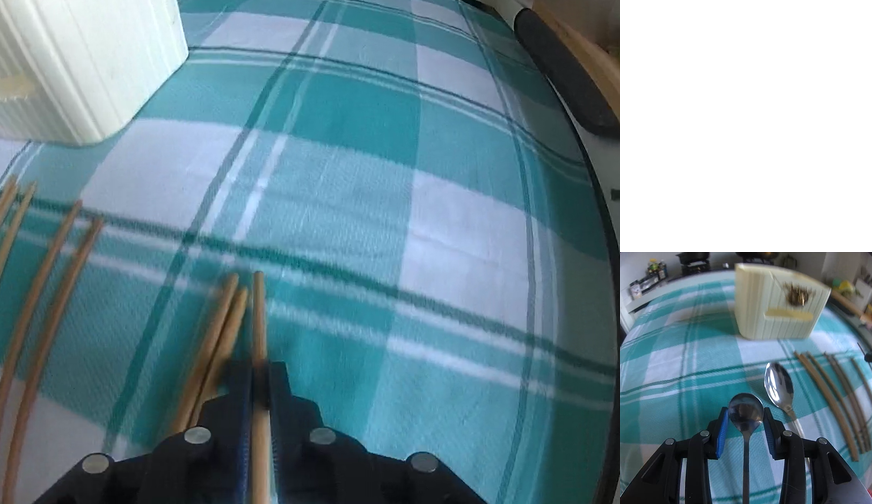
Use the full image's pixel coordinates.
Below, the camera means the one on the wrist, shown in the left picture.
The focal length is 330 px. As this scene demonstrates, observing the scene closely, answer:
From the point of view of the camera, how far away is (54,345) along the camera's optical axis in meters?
0.12

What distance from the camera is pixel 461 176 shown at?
18.1 centimetres

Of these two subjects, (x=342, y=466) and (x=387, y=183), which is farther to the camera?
(x=387, y=183)

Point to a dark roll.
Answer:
(564, 68)

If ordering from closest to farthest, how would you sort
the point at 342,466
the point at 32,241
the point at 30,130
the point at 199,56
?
1. the point at 342,466
2. the point at 32,241
3. the point at 30,130
4. the point at 199,56

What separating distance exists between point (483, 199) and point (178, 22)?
9.26 inches

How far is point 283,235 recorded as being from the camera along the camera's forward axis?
15.1 centimetres

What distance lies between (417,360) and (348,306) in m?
0.04

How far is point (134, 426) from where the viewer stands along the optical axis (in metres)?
0.11

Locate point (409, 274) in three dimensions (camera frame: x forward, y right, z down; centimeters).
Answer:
(14.8, 4.6, 1.0)

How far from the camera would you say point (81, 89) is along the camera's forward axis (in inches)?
5.34

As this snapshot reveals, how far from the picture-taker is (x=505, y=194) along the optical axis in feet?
0.59

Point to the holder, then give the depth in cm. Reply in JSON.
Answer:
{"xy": [75, 46], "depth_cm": 11.4}

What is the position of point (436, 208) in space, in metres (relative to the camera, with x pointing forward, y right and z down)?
(0.167, 0.068, -0.024)

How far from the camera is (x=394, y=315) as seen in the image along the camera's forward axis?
0.14m

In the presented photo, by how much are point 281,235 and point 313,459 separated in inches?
3.99

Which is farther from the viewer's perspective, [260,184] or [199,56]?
[199,56]

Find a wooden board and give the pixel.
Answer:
(612,73)

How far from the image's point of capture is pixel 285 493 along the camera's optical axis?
6.2 centimetres

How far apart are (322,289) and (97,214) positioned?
0.12 meters
